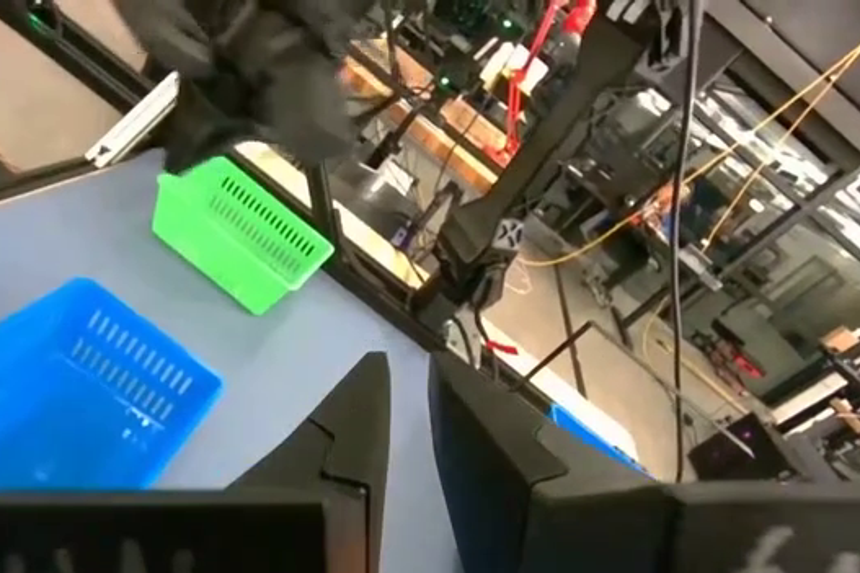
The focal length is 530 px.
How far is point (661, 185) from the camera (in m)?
3.484
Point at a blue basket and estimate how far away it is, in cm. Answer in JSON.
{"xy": [64, 402], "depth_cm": 32.2}
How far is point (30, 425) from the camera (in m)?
0.301
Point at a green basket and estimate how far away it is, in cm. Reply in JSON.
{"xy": [230, 245], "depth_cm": 45.4}
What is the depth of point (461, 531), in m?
0.084
